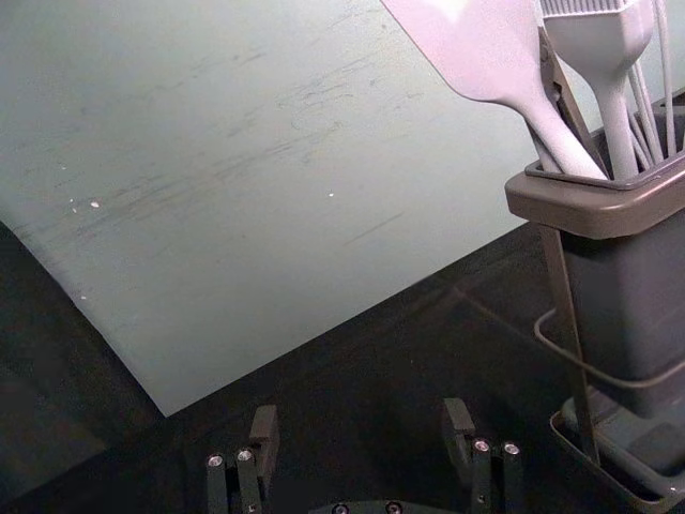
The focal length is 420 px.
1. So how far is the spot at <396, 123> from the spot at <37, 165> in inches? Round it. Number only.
21
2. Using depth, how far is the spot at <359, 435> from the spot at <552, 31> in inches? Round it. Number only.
11
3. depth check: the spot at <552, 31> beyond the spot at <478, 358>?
no
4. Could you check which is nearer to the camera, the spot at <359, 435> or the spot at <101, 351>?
spot at <359, 435>
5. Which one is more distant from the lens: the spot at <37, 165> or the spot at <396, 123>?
spot at <396, 123>
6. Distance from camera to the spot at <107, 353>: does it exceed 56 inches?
no
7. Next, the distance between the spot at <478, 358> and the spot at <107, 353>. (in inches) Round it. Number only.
22
